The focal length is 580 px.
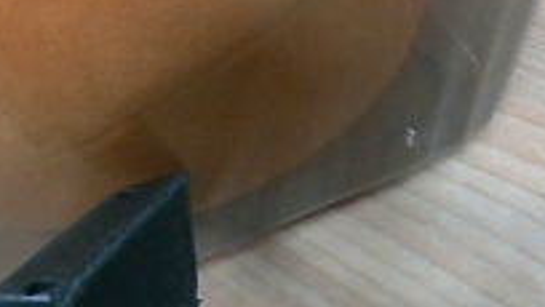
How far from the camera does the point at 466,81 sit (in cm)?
15.5

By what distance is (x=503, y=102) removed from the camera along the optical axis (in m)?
0.149

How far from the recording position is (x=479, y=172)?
0.138 metres

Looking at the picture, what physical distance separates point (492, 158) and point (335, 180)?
40 mm

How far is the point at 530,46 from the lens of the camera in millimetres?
158

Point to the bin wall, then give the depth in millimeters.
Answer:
[474,46], 161 millimeters

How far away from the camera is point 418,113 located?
0.497ft

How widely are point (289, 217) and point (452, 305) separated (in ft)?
0.144

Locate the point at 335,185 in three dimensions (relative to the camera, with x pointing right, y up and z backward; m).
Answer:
(0.016, -0.008, -0.143)

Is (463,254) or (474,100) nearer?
(463,254)

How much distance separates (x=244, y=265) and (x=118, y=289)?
0.229 feet

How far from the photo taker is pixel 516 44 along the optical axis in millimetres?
159

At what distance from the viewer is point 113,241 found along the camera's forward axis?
6.9 cm

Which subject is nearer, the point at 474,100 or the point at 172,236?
the point at 172,236

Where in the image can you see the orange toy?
(100, 6)

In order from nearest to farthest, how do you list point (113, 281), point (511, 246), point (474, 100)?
1. point (113, 281)
2. point (511, 246)
3. point (474, 100)

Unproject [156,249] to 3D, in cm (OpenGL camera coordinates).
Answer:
(-1.4, -1.2, -7.8)

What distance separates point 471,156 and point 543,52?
43 millimetres

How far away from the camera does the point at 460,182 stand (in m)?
0.137
